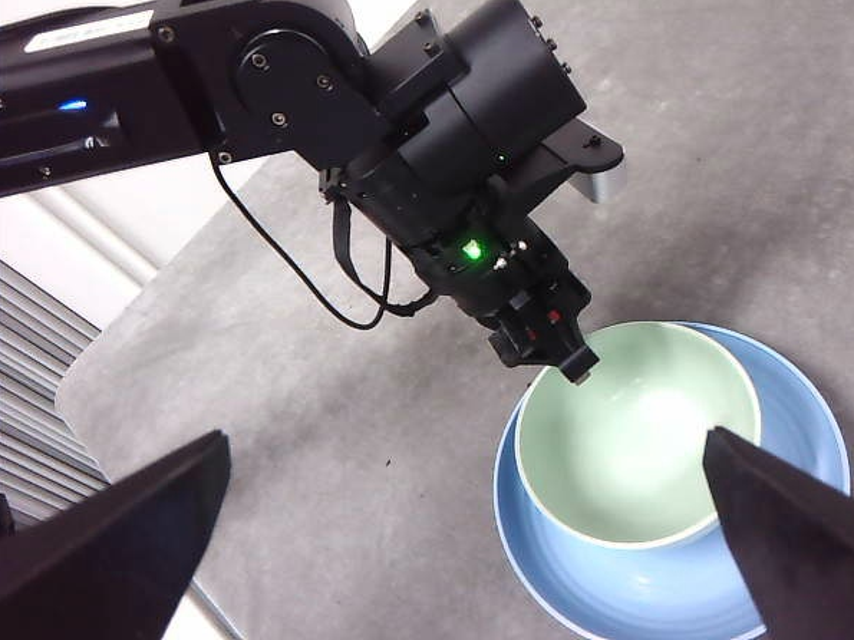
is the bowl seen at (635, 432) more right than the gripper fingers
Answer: yes
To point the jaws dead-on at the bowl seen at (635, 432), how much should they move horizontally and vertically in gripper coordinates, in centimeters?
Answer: right: 10.6 and down: 15.8
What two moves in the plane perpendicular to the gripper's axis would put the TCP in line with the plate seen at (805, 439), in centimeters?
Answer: right: 18.8 and down: 13.4
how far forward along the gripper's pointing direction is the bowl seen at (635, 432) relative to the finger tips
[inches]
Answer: 9.6
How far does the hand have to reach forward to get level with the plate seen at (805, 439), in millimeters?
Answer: 203
